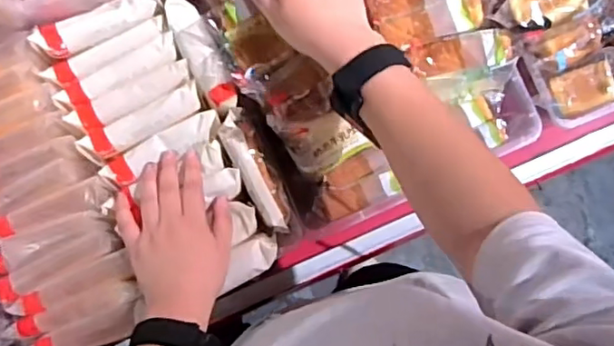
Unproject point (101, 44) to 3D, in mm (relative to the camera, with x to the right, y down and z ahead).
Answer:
(-201, -128, 619)

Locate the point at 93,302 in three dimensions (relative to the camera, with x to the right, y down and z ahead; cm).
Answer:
(-20.0, 12.5, 58.5)

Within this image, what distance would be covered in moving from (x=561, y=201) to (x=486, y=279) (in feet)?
4.06

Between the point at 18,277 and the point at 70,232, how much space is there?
6.4 cm

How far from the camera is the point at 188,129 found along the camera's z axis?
615mm

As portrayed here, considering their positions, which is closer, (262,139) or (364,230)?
(262,139)

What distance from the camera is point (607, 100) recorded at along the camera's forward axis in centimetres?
61.4

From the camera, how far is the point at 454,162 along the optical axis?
0.41 meters

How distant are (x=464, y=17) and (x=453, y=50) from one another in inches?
1.27

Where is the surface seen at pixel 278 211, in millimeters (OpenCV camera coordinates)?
(-24, 37, 576)

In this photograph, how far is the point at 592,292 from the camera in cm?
29.7

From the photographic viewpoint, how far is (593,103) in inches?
24.28

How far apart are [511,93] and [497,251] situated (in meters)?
0.32

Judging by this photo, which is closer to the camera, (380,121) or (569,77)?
(380,121)

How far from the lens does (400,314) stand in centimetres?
37.9

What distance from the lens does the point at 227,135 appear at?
59.6cm

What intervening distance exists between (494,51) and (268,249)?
0.959 ft

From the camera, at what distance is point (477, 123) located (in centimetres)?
64.4

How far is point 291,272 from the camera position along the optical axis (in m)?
0.74

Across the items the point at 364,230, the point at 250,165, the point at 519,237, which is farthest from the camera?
the point at 364,230

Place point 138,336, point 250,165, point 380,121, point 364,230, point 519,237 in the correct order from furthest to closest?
point 364,230, point 250,165, point 138,336, point 380,121, point 519,237

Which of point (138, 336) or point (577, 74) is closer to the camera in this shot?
point (138, 336)

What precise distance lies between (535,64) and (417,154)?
0.825 feet
